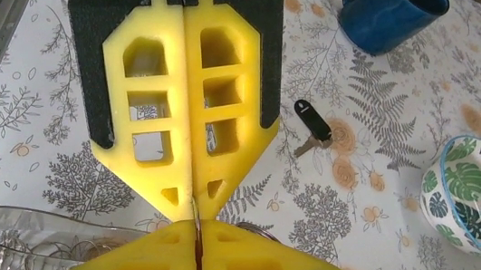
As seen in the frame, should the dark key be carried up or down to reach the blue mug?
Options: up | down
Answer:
up
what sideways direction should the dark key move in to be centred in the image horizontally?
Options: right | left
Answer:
left
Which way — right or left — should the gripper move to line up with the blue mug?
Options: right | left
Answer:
right
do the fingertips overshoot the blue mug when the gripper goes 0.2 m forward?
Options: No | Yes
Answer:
No
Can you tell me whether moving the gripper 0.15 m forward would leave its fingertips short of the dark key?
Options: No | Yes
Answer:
Yes
